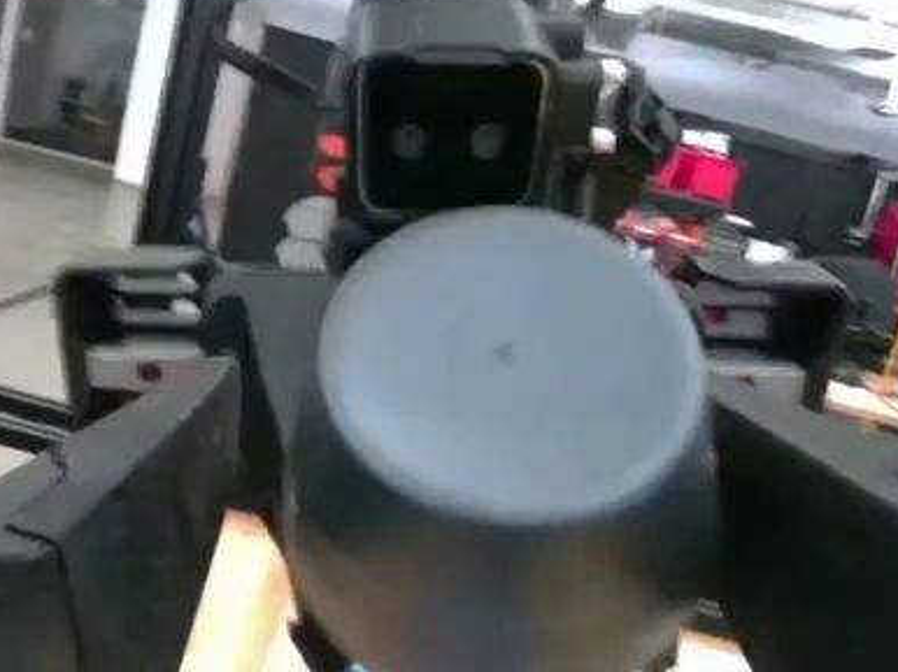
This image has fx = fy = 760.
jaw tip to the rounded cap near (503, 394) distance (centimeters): 3.8
